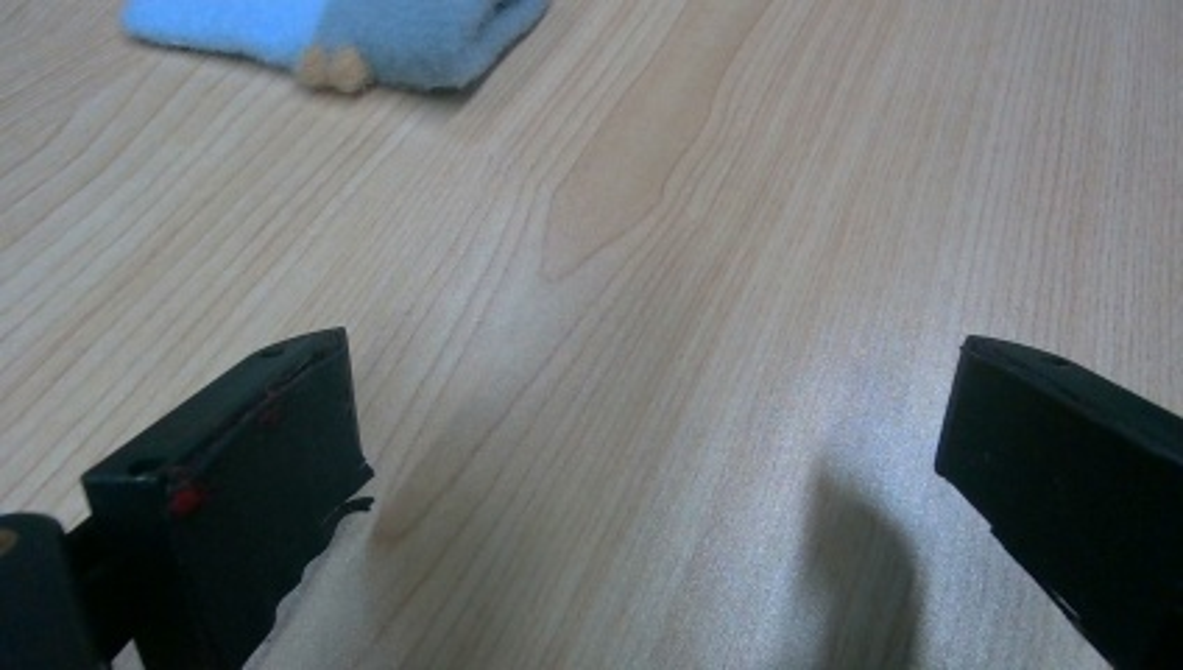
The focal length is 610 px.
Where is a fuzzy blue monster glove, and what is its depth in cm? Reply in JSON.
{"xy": [350, 43], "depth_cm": 14.9}
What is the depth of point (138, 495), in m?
0.055
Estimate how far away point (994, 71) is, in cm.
16.5
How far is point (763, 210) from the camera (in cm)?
13.9
